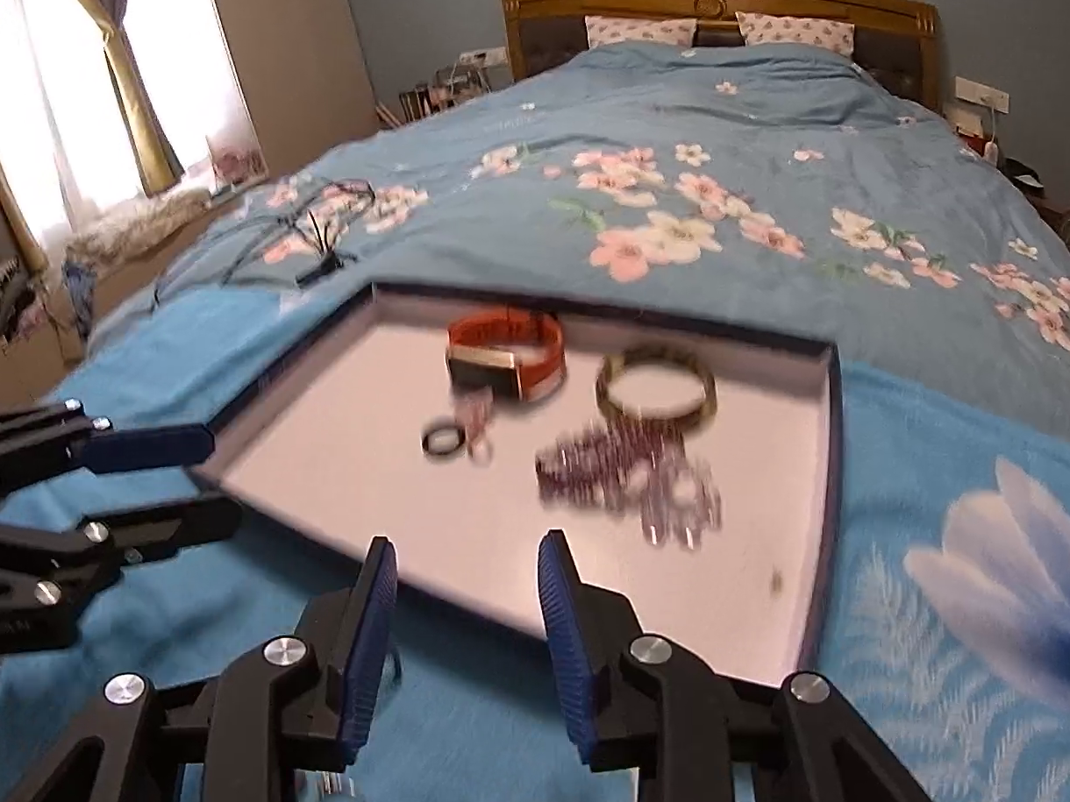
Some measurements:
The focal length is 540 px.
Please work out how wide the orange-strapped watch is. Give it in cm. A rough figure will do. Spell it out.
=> Six centimetres
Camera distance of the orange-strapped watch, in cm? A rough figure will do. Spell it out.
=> Twenty-eight centimetres
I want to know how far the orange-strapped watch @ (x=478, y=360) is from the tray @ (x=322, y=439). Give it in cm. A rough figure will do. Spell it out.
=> Ten centimetres
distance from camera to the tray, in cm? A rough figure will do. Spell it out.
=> Twenty-nine centimetres
